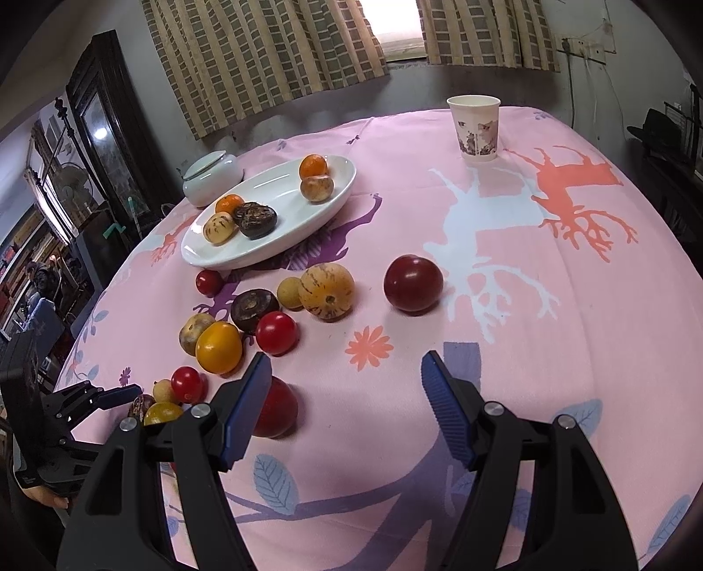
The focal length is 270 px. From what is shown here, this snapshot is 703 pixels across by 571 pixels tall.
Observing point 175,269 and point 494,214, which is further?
point 175,269

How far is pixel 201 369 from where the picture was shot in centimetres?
20.8

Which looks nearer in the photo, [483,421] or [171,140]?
[483,421]

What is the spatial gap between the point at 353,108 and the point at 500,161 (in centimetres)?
83.5

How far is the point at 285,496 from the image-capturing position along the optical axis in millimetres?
121

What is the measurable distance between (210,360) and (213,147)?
1347mm

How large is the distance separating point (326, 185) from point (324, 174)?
0.202 ft

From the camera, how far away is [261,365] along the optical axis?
106 mm

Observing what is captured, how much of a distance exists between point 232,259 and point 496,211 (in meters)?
0.257

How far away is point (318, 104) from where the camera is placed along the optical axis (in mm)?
906

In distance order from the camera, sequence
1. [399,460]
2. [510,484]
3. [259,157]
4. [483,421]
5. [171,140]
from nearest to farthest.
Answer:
[510,484] → [483,421] → [399,460] → [259,157] → [171,140]

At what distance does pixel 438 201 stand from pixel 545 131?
0.298 metres

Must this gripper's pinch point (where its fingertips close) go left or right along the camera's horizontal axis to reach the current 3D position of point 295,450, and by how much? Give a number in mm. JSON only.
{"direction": "left", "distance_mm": 34}

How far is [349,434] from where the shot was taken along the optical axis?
5.59 inches

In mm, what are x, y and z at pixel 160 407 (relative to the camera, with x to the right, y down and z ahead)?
(-143, 91, 153)

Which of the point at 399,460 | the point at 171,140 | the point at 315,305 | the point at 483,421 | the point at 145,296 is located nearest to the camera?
the point at 483,421

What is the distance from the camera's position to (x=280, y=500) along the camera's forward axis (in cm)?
11.9

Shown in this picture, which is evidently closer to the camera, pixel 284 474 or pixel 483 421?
pixel 483 421

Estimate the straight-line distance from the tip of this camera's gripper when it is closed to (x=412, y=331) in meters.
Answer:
0.064

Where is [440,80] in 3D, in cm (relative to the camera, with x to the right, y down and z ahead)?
(33.3, -74.9, 72.7)

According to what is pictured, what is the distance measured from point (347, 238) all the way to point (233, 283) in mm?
132

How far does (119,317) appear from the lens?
0.315 m

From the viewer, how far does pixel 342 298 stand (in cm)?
19.1

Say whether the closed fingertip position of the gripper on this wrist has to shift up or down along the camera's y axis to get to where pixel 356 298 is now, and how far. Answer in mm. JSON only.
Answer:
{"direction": "up", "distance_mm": 27}

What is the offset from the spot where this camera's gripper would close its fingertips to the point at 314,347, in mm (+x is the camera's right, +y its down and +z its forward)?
(-26, 8, 63)

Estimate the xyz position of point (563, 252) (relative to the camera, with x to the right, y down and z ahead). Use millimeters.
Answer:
(174, -28, 166)

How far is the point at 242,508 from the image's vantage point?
4.63 inches
